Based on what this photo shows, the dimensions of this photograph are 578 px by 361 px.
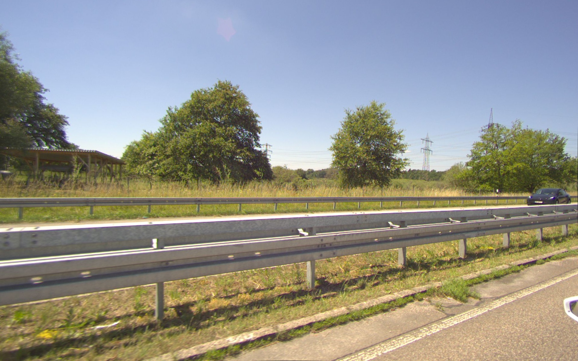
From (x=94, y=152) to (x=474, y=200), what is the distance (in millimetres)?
38527

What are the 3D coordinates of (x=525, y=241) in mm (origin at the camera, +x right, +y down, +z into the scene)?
(5923, 1424, 7490)

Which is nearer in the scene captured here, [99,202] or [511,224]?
[511,224]

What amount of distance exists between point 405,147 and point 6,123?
33198 millimetres

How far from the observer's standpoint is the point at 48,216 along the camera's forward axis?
33.4ft

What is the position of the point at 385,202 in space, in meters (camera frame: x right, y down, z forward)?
(6.80, 1.39, 21.37)

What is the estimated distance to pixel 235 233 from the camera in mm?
3979

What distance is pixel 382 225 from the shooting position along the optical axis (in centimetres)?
547

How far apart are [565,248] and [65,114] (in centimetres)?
5429

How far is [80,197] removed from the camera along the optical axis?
10953 millimetres

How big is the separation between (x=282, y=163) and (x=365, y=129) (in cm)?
4173

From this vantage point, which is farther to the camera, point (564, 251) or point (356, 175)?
point (356, 175)

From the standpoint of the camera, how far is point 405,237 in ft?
16.0

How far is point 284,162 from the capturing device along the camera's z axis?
231 ft

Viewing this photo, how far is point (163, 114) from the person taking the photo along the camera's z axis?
3560 centimetres

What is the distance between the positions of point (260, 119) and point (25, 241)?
32.3 metres

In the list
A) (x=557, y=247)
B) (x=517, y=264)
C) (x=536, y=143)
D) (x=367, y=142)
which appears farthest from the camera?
(x=536, y=143)

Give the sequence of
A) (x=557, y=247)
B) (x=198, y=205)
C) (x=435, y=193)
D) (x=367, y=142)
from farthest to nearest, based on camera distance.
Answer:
(x=367, y=142), (x=435, y=193), (x=198, y=205), (x=557, y=247)

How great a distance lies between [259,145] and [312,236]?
36372 millimetres

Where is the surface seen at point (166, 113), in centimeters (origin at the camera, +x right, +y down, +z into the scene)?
(-1516, -801, 3591)

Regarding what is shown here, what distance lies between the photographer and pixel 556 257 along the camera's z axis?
6.36m

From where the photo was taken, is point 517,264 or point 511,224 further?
point 511,224

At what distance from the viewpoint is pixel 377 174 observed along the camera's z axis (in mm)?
30990
